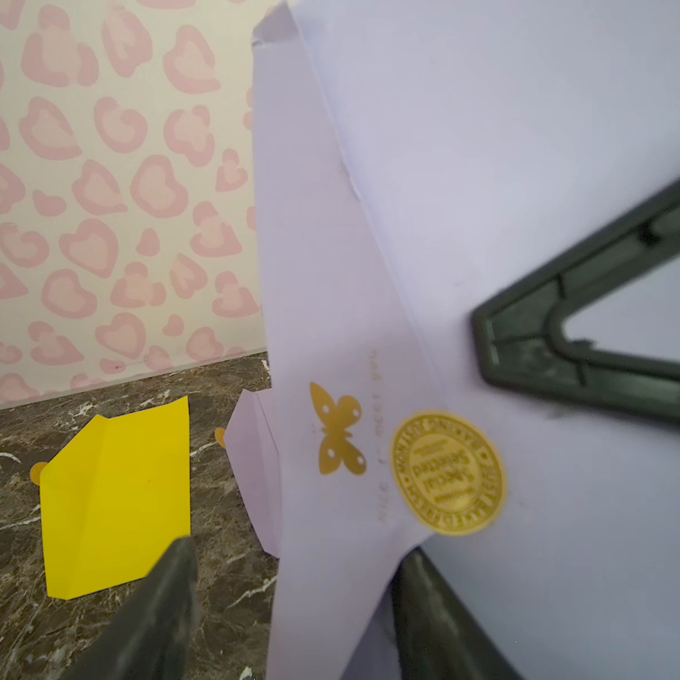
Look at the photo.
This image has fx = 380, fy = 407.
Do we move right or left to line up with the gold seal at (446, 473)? Right
